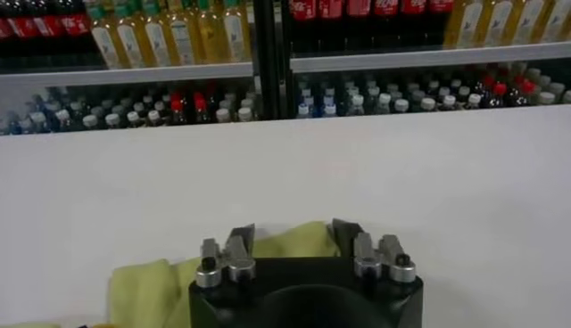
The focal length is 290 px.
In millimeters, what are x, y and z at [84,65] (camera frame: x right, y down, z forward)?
(-594, -289, 840)

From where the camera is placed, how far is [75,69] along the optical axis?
0.83m

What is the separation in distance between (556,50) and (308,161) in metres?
0.88

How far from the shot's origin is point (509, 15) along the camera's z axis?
75.1 cm

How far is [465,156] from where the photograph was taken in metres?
0.28

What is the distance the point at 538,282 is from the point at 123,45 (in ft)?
3.17

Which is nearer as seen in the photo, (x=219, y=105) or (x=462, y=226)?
(x=462, y=226)

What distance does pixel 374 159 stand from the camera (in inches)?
11.38

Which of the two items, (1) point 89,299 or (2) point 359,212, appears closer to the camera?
(1) point 89,299

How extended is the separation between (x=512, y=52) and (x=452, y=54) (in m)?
0.15

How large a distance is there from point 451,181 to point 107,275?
0.28 m

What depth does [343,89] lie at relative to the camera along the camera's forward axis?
38.31 inches

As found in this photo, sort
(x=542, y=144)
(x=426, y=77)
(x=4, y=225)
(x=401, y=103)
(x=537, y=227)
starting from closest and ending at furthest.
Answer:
(x=537, y=227) < (x=4, y=225) < (x=542, y=144) < (x=401, y=103) < (x=426, y=77)

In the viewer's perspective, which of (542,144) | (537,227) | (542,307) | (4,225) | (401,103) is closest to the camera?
(542,307)

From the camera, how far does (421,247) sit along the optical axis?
20.3 centimetres

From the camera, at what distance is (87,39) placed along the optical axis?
31.46 inches

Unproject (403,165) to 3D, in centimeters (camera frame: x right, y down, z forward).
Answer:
(11.0, 0.0, 27.8)

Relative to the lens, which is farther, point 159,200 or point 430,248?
point 159,200

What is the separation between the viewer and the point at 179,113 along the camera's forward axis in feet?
2.99

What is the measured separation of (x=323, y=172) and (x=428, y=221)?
99 millimetres

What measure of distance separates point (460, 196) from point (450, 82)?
2.951ft

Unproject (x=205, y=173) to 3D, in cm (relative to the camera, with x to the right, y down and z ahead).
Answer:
(-8.2, 0.8, 28.9)

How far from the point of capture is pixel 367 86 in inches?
38.12
